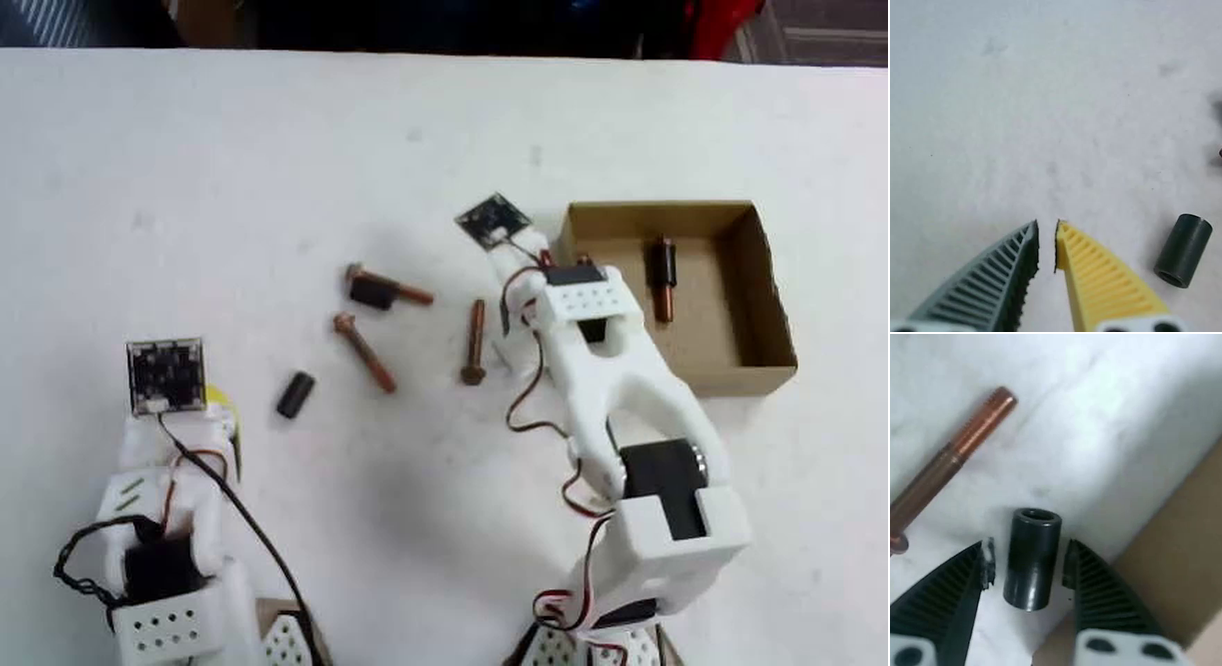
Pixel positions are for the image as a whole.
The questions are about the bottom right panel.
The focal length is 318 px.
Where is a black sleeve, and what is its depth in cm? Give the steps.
Pixel: (1032, 561)
Opposite edges: (1025, 610), (1038, 509)
Size in the image = sqrt((1038 - 1025)**2 + (610 - 509)**2) = 102 px
True size ~ 3.8 cm
Depth = focal length * true size / size in the image = 318 * 3.8 / 102 = 11.8 cm
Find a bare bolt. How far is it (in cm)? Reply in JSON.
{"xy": [933, 475], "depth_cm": 10.8}
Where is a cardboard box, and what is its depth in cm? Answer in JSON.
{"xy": [1177, 561], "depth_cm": 10.0}
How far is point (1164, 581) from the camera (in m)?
0.100
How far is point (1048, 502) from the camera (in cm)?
12.3
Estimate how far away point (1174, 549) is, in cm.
10.5
